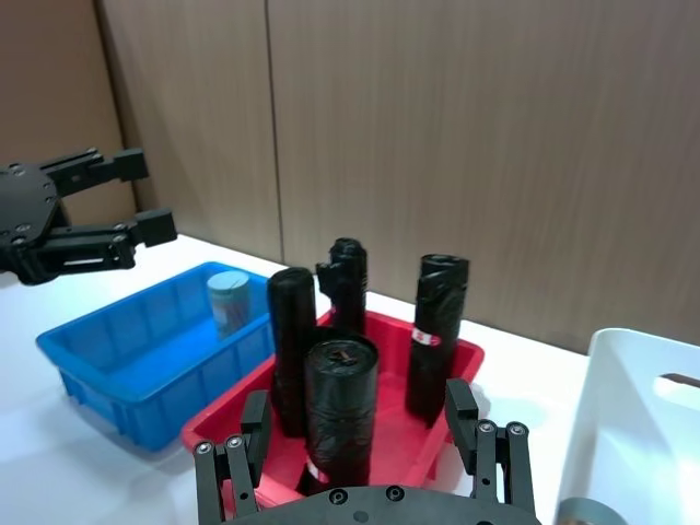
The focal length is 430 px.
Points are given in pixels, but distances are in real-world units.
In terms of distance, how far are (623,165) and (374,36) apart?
326 mm

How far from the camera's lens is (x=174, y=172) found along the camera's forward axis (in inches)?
32.90

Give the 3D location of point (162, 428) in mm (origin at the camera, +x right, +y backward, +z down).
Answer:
(-170, -391, 151)

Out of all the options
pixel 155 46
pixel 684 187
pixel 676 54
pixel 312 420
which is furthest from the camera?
pixel 155 46

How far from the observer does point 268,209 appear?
29.22 inches

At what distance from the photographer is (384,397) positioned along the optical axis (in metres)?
0.460

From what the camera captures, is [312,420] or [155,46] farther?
[155,46]

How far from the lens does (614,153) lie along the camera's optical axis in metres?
0.446

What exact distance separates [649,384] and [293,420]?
1.052 ft

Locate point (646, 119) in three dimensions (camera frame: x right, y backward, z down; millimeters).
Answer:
(295, -421, -142)

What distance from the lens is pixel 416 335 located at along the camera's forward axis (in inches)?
16.18

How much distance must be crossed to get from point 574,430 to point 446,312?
0.134 m

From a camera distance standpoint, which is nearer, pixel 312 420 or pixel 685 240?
pixel 312 420

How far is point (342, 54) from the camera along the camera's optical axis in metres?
0.569

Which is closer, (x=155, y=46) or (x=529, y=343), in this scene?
(x=529, y=343)

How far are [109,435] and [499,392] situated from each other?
405mm

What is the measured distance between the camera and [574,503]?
0.977 ft

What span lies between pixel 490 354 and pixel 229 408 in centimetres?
33.4

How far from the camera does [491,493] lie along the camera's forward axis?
115 millimetres

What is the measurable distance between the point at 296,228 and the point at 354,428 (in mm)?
493

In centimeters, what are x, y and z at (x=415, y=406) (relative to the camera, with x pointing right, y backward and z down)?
(6.7, -43.0, 14.3)

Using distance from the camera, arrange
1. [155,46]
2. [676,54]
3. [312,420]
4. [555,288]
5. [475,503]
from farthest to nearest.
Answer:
[155,46] → [555,288] → [676,54] → [312,420] → [475,503]

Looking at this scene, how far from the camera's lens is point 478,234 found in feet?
1.833
